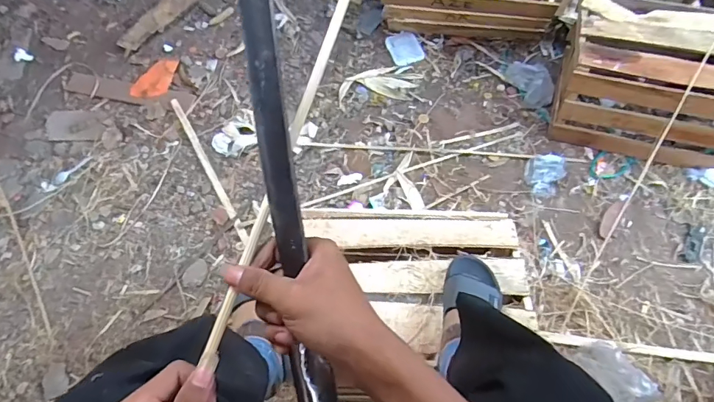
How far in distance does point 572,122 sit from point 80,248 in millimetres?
1666

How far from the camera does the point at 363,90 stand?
169.5 cm

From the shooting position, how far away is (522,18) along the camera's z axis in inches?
65.03

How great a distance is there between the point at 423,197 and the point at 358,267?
2.011 ft

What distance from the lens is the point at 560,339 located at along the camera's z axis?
3.978 ft

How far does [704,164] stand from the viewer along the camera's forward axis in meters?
1.44

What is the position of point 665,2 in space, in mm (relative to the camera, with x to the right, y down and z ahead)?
(984, -633, 1365)

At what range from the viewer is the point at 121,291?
4.464ft

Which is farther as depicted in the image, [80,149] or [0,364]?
[80,149]

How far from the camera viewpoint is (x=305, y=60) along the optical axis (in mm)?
1769

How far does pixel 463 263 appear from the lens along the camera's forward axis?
867 millimetres

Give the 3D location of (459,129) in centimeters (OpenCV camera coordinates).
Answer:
(37.2, -25.7, 158.1)

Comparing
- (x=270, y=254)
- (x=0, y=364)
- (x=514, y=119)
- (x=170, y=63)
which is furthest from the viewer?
(x=170, y=63)

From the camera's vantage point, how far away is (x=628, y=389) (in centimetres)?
100.1

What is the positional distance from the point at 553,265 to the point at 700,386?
46.3 cm

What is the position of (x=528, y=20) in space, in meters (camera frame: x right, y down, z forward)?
(0.652, -0.685, 1.640)

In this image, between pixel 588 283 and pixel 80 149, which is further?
pixel 80 149

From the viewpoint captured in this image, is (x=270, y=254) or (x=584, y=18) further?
(x=584, y=18)

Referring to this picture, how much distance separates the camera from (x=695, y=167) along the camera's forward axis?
1444 mm

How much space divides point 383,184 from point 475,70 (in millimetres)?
657

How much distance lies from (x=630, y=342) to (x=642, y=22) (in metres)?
0.97

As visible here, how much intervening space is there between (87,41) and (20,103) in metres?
0.35

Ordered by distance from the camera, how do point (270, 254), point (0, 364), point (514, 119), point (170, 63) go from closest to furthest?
point (270, 254) < point (0, 364) < point (514, 119) < point (170, 63)
